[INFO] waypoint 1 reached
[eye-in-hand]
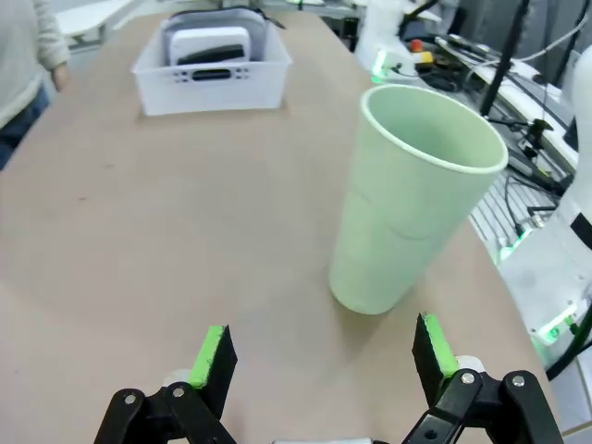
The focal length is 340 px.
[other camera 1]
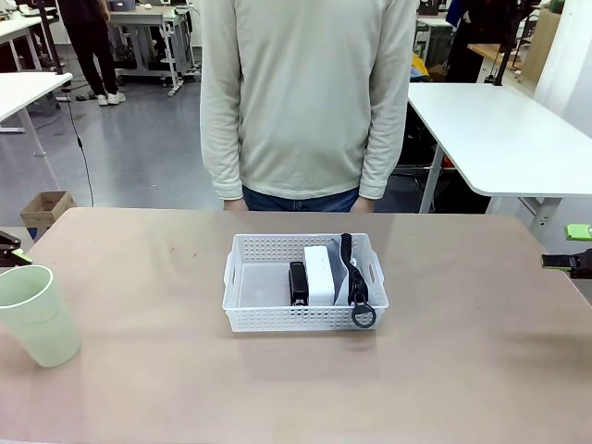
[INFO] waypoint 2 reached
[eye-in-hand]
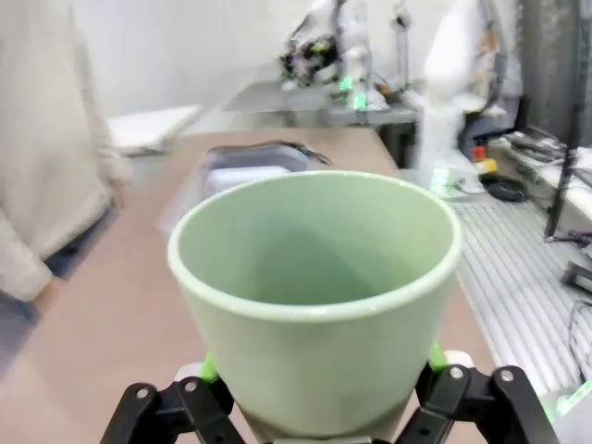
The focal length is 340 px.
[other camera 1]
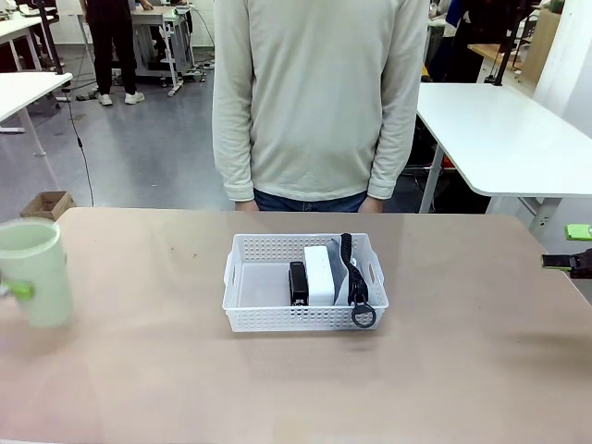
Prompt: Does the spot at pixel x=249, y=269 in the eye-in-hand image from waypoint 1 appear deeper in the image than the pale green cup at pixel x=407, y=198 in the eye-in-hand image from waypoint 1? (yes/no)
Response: Yes.

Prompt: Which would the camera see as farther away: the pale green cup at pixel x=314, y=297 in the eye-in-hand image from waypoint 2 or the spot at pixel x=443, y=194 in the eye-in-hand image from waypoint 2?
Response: spot at pixel x=443, y=194 in the eye-in-hand image from waypoint 2

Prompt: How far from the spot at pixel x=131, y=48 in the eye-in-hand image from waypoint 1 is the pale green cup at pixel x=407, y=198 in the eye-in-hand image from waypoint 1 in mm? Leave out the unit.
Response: 749

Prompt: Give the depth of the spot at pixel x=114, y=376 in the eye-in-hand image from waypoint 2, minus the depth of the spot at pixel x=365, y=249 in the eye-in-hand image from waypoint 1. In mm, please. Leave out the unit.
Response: 109

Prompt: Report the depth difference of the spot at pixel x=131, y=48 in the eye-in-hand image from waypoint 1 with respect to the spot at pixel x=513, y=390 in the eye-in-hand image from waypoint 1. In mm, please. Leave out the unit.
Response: 551

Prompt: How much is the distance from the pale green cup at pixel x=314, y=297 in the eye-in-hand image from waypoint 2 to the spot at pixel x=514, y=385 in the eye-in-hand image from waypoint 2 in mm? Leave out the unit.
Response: 88

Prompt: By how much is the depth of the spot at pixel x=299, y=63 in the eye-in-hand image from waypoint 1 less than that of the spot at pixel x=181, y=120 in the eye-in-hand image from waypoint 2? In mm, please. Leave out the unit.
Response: 695

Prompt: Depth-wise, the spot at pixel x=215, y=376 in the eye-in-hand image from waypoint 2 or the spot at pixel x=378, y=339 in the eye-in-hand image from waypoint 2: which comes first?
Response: spot at pixel x=378, y=339 in the eye-in-hand image from waypoint 2

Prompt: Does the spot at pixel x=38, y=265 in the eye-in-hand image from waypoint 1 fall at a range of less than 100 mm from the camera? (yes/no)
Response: No.

